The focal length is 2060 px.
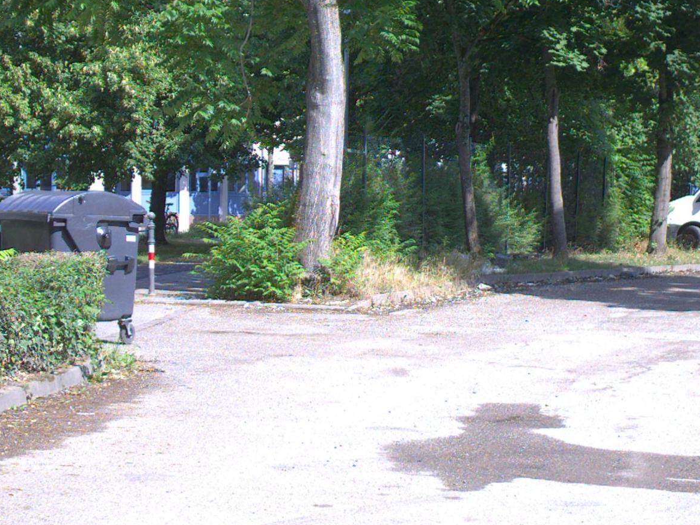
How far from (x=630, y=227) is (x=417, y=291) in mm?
19021

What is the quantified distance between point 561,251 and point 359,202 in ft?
40.6

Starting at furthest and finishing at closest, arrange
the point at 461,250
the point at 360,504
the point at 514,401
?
the point at 461,250, the point at 514,401, the point at 360,504

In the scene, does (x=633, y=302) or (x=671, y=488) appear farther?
(x=633, y=302)

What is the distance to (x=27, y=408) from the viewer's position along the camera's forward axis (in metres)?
13.6

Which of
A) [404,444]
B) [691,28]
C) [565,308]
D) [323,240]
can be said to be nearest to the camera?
[404,444]

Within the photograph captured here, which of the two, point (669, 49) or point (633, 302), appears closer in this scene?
point (633, 302)

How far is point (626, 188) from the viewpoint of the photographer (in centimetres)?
4567

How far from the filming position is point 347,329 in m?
23.8

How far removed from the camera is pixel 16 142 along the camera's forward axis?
40663mm

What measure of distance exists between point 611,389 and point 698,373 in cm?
220

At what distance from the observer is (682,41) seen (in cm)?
3829

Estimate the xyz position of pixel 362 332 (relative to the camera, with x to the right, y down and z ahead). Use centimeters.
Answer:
(15, 80, 2364)

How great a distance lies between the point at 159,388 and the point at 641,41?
894 inches

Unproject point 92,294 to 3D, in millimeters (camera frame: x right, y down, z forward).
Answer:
(-1975, 243, 15768)

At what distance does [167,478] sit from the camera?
11.5 meters

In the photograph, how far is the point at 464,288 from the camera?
2866cm

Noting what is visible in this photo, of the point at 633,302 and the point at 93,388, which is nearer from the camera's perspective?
the point at 93,388

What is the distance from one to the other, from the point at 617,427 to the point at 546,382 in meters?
3.41

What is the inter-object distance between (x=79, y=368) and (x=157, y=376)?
79.2 inches

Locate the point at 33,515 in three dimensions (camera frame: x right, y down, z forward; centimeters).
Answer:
(-155, 123, 1008)

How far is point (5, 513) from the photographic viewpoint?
10098 millimetres

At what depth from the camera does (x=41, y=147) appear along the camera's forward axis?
132 ft
